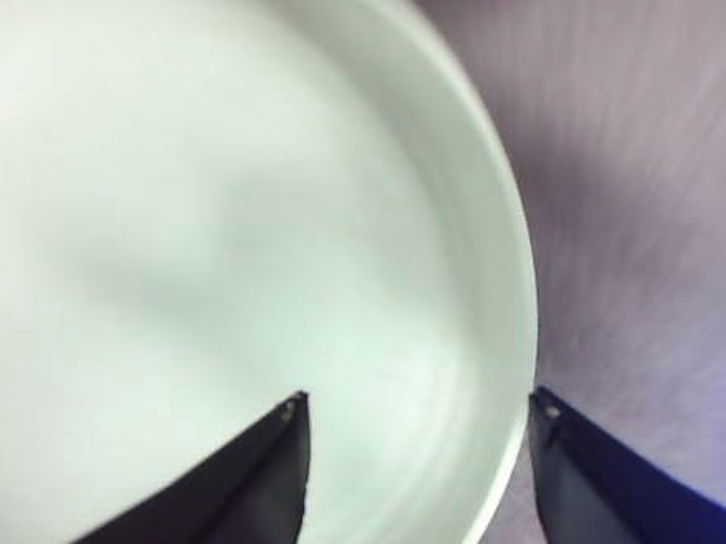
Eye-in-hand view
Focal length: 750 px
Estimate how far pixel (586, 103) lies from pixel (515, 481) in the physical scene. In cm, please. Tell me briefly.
About 11.2 cm, straight-line.
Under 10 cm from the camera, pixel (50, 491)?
no
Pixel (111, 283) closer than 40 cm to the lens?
yes
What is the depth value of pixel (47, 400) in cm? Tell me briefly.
About 21.9 cm from the camera.
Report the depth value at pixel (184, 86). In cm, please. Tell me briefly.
20.2 cm.
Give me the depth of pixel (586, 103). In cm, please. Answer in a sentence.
I'd estimate 18.5 cm.
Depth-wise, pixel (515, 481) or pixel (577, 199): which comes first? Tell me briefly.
pixel (515, 481)
